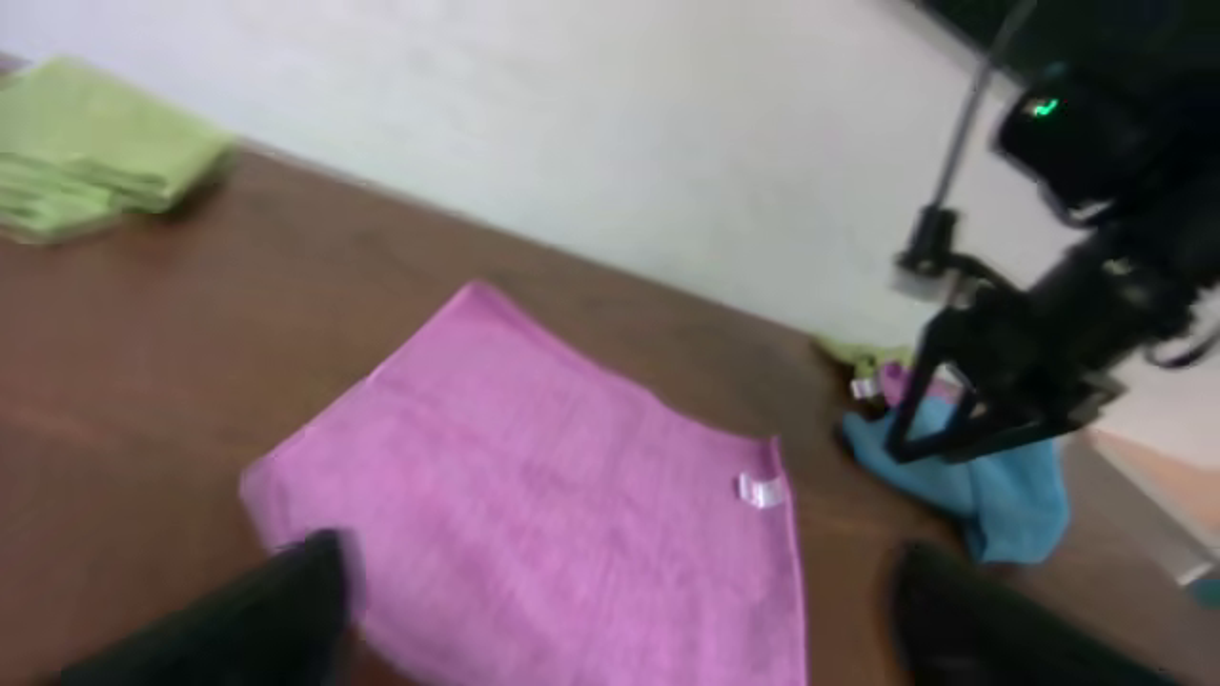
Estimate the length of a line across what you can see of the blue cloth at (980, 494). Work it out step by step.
Actual size ~ 19.2 cm
Opposite edges: (877, 476), (1069, 510)
Size in pixels = sqrt((1069 - 877)**2 + (510 - 476)**2) = 195 px
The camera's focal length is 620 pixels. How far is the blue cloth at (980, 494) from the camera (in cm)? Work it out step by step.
Distance = focal length * actual size / size in pixels = 620 * 19.2 / 195 = 61.0 cm
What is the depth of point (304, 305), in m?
0.404
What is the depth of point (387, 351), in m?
0.409
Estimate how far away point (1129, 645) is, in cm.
60.4
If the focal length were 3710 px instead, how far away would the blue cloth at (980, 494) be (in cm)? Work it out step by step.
Distance = focal length * actual size / size in pixels = 3710 * 19.2 / 195 = 365.3 cm
